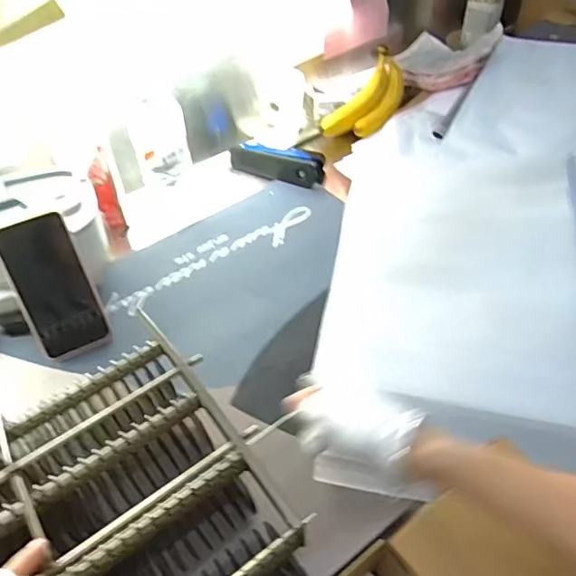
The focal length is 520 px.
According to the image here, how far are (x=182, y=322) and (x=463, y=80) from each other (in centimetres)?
61.1

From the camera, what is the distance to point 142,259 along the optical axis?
0.71 m

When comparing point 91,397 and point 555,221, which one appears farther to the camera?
point 555,221

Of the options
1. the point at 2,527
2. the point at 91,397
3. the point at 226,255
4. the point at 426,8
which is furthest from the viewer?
the point at 426,8

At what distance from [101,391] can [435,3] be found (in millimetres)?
997

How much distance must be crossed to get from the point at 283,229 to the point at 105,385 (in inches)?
13.63

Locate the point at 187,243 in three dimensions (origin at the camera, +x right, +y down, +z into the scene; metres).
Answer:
(-0.142, -0.063, 0.731)

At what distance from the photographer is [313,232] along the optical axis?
730mm

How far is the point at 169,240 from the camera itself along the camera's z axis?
73.7cm

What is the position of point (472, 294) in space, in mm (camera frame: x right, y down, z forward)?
(230, 8, 650)

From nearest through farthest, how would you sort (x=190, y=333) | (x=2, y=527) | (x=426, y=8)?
(x=2, y=527) → (x=190, y=333) → (x=426, y=8)

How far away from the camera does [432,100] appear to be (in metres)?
0.90

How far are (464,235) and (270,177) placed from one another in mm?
319

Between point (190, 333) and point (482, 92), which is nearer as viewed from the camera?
point (190, 333)

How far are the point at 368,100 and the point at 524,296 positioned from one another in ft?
1.43

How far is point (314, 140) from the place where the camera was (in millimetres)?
881

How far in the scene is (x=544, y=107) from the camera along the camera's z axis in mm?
780

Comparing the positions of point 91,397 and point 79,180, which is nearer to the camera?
point 91,397

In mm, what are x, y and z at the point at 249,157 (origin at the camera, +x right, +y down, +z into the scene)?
(-62, -211, 839)

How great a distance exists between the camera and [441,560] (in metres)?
0.41

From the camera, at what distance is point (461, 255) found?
0.68 metres

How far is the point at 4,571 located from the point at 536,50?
0.96 meters

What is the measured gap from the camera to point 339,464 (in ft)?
1.59
